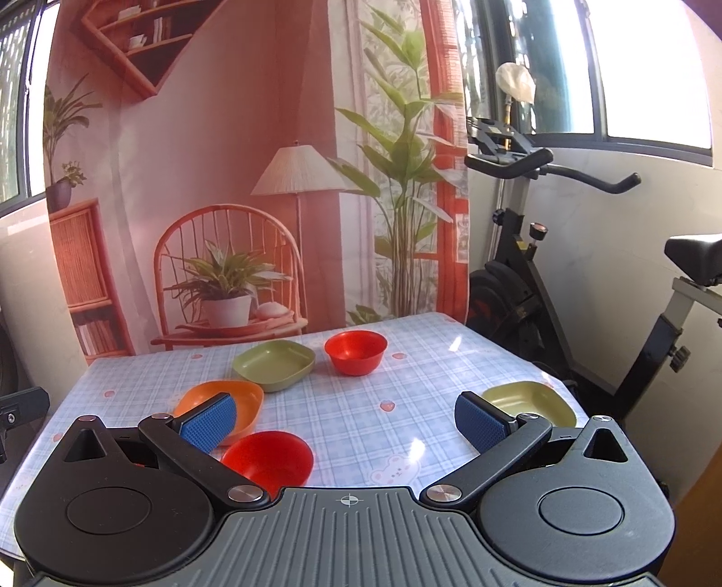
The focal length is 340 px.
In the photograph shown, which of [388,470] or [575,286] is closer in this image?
[388,470]

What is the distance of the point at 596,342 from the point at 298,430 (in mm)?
995

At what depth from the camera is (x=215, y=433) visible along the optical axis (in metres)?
0.11

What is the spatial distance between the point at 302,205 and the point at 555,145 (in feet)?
3.42

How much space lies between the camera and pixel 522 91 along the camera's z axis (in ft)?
3.29

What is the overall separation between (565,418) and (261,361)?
564 millimetres

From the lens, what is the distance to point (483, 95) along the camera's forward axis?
1.22 metres

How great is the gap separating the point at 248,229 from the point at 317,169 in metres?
0.23

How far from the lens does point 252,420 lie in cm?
50.1

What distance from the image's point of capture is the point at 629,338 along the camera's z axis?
75.8 cm

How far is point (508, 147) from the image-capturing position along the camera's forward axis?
87.1cm

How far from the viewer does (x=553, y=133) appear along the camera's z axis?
1.03m

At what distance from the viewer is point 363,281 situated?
0.95 metres

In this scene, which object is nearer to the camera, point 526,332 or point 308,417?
point 308,417

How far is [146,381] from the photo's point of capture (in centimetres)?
61.7

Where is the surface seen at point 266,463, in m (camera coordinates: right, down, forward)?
(-0.106, 0.197, 0.412)

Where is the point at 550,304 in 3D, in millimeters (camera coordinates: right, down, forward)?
(568, -30, 815)

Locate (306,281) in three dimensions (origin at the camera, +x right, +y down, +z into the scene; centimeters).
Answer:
(-10.9, -9.1, 91.9)

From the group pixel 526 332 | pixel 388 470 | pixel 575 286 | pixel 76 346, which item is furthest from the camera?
pixel 76 346

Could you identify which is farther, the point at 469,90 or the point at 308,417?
the point at 469,90

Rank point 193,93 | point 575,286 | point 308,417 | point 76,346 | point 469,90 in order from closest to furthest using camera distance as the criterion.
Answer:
1. point 308,417
2. point 193,93
3. point 575,286
4. point 76,346
5. point 469,90

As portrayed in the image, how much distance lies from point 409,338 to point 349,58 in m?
0.73

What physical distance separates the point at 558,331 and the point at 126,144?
124.7 centimetres
